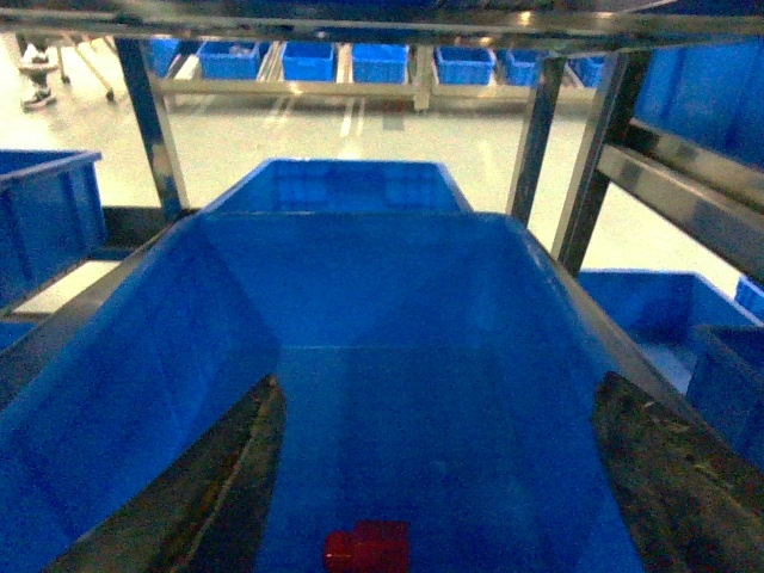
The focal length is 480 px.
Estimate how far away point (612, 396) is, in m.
0.097
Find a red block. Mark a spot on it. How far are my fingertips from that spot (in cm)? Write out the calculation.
Where the fingertips would meet: pixel (430, 406), depth ~ 10.1 cm
Red block: pixel (368, 550), depth ~ 30.8 cm
Forward = object depth - fingertip depth = 30.8 - 10.1 = 20.7 cm
Right of the fingertips ~ -2.2 cm
Down from the fingertips ~ 14.0 cm
Total distance = sqrt(forward**2 + right**2 + down**2) = sqrt(20.7**2 + (-2.2)**2 + 14.0**2) = 25.1 cm
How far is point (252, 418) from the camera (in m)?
0.084
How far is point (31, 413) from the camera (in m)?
0.242
